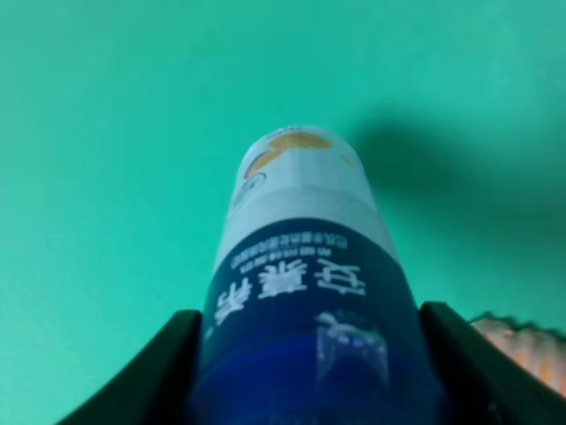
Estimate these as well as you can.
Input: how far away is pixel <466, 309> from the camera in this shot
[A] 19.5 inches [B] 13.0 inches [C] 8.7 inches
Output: B
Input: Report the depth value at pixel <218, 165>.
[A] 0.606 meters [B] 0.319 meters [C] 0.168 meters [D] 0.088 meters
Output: B
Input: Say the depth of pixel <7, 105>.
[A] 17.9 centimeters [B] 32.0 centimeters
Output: B
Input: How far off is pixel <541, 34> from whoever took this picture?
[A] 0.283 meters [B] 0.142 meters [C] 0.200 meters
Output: A
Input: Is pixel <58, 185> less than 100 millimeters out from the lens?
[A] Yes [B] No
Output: B
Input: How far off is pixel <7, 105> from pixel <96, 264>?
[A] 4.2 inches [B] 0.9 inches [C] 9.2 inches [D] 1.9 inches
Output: A
